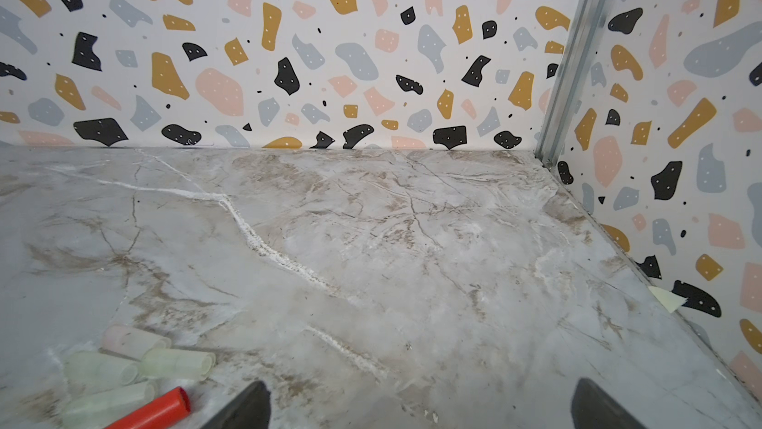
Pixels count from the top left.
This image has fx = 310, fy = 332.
what's the side-to-side gap from the fingers to the red cap
(in cm) Just the number. Use signs: + is right.
=> -14.6
With 1.5 centimetres more along my pointing direction, would I still be short of the red cap? Answer yes or no.
=> yes
